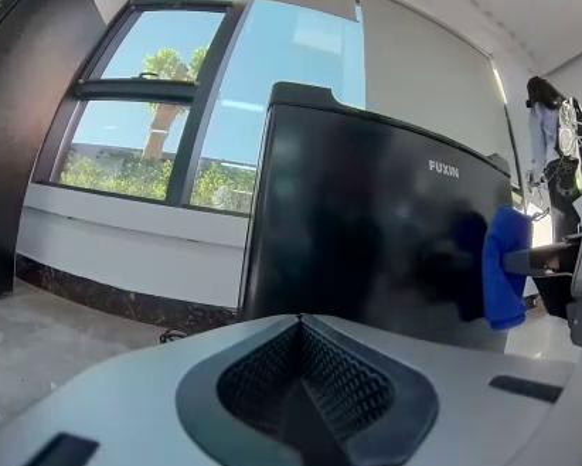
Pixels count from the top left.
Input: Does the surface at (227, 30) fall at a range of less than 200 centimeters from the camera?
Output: Yep
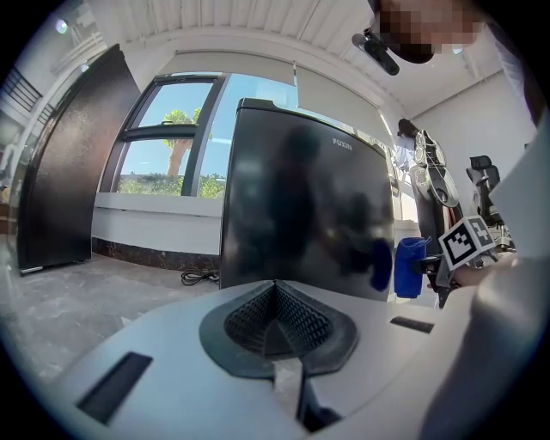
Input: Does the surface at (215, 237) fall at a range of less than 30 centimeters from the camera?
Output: Nope
